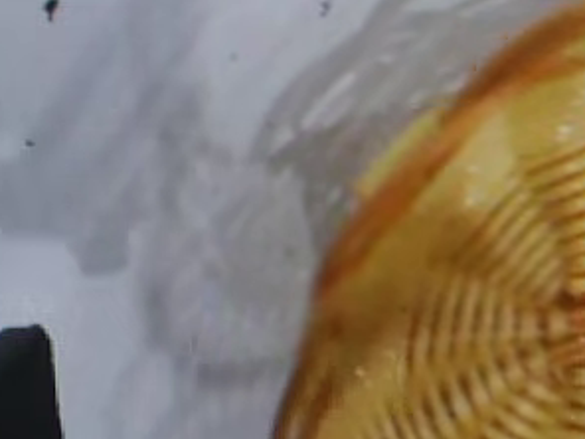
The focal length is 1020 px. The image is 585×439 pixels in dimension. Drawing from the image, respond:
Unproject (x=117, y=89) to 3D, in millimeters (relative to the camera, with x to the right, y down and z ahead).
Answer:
(-27, -20, 157)

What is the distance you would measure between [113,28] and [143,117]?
0.01m

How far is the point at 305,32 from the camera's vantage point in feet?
0.51

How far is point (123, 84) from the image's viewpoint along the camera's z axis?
0.515ft

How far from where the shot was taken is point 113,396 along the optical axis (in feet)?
0.56

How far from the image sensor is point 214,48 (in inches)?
6.14

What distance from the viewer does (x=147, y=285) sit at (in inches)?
6.59

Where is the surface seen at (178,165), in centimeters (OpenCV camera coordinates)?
(-1.8, -0.9, 16.1)

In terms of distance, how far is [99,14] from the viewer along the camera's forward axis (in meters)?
0.15

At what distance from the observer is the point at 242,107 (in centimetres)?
15.9

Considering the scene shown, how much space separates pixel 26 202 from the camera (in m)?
0.16

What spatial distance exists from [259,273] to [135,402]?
3.0 cm

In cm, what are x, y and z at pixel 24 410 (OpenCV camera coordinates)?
(-2.9, 2.0, 11.3)

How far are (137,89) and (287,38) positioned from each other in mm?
24

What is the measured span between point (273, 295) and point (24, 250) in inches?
1.58

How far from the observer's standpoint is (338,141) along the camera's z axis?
160mm

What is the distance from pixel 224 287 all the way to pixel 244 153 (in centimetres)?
2.3

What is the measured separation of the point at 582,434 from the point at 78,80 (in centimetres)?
9.5
